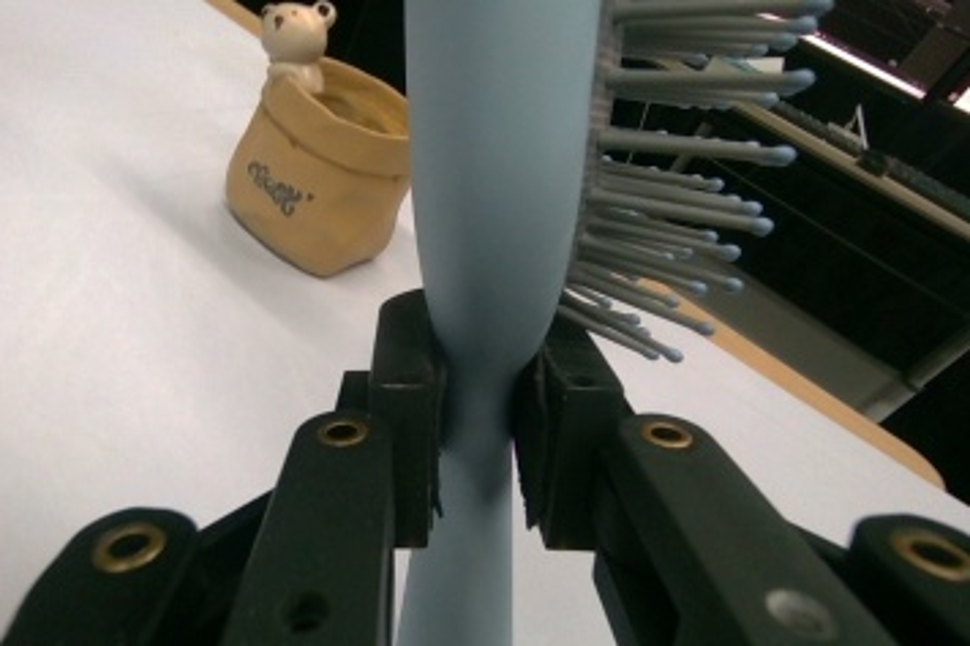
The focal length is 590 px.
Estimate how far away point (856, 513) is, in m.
0.30
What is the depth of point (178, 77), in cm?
38.8
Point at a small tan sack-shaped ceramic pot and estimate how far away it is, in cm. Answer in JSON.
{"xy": [317, 170], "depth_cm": 24.9}
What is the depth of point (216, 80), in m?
0.41
